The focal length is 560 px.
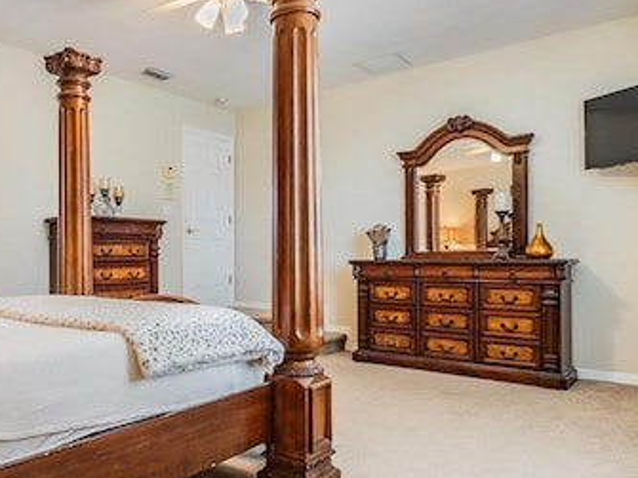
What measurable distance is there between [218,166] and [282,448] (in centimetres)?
452

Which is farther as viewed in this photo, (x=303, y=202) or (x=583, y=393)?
(x=583, y=393)

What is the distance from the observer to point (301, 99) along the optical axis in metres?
2.22

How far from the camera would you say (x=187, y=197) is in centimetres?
580

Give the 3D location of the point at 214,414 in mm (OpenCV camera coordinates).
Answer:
(-370, 611, 1901)

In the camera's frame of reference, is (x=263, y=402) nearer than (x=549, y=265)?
Yes

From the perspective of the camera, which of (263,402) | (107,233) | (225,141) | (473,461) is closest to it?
(263,402)

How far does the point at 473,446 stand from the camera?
2.83 meters

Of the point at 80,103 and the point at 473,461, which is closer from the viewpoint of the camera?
the point at 473,461

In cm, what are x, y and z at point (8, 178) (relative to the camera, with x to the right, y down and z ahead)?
(-244, -49, 407)

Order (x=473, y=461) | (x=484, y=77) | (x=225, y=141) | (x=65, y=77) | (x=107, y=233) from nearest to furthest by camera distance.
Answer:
(x=473, y=461) < (x=65, y=77) < (x=107, y=233) < (x=484, y=77) < (x=225, y=141)

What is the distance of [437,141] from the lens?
5.14 m

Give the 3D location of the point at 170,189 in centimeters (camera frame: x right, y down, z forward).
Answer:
(-154, -51, 560)

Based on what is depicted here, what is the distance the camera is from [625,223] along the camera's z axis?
448 centimetres

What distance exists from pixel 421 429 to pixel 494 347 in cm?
152

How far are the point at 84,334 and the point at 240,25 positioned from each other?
2.18 m

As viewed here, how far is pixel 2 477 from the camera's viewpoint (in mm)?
1235

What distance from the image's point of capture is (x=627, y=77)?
4491mm

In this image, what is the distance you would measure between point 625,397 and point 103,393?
3.57 meters

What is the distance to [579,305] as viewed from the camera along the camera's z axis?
4.62 metres

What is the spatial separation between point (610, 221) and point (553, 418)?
1764 millimetres

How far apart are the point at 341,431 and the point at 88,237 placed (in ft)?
5.90

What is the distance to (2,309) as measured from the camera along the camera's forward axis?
2.05m
